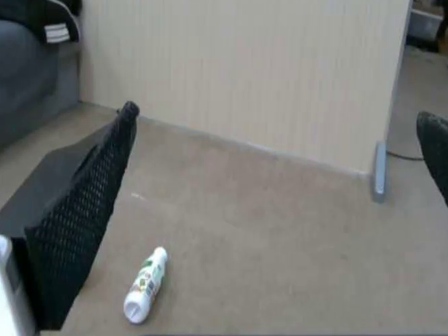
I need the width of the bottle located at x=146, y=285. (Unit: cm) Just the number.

5.1

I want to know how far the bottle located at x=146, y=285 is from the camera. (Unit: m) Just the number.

0.632

